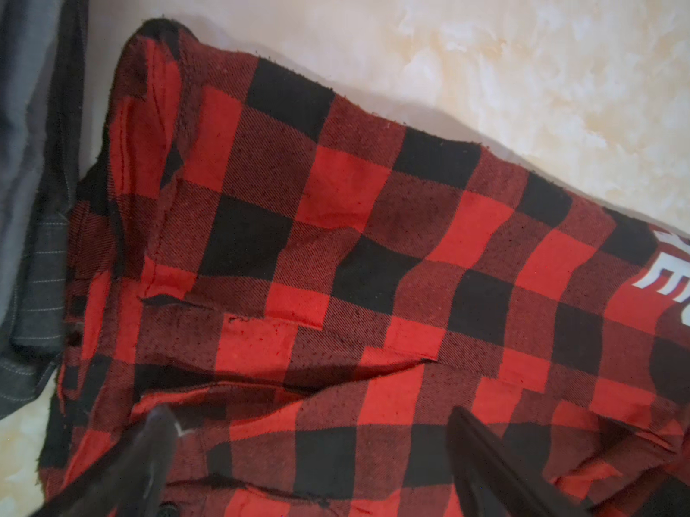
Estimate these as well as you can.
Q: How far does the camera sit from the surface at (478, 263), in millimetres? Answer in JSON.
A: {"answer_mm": 181}
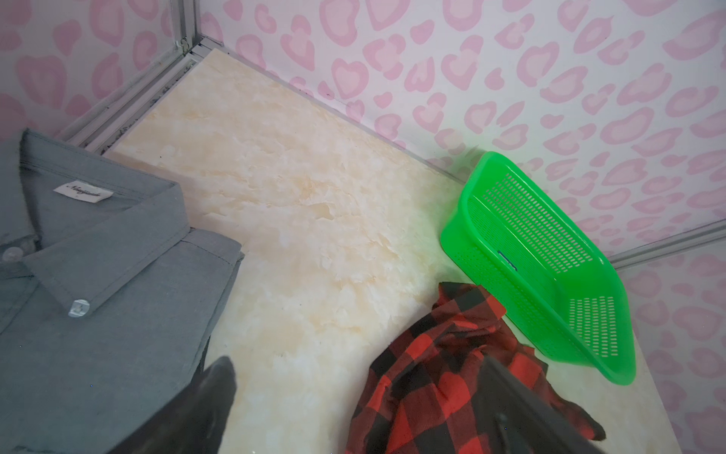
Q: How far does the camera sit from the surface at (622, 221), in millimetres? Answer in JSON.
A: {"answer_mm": 651}
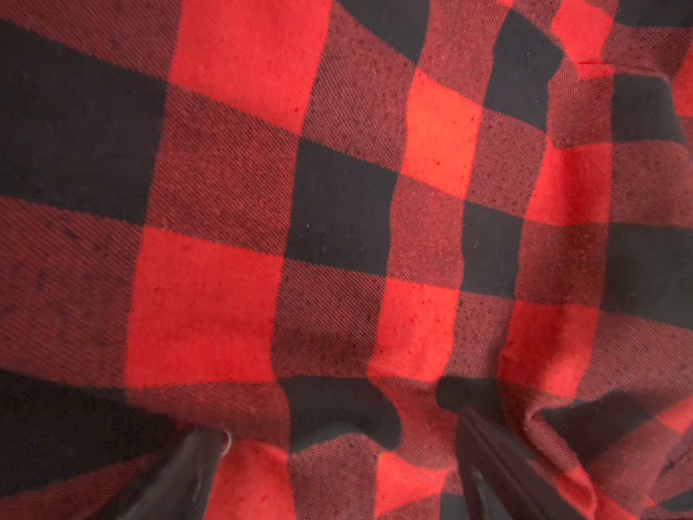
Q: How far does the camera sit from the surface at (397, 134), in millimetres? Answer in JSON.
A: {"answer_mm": 105}
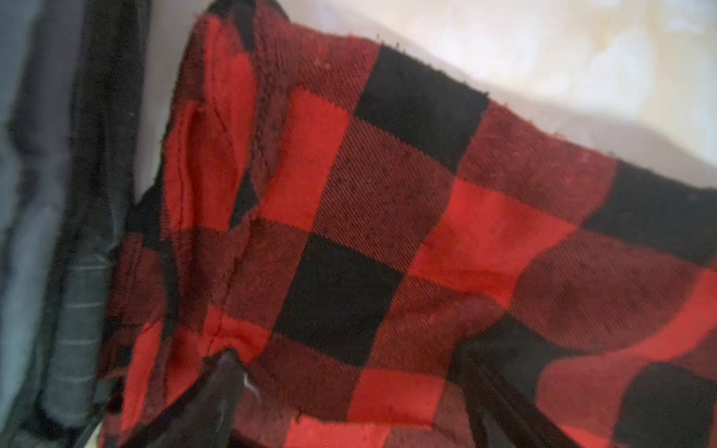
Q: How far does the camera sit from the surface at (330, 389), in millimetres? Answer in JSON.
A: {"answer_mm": 93}
